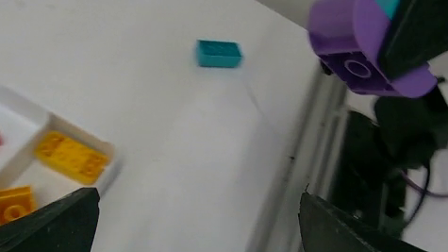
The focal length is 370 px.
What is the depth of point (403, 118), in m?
0.41
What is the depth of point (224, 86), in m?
0.52
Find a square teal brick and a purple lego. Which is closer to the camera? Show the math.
Square teal brick: pixel (214, 53), depth ≈ 52.3 cm
Purple lego: pixel (348, 25), depth ≈ 15.5 cm
Comparison: 15.5 < 52.3
Answer: purple lego
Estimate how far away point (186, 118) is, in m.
0.47
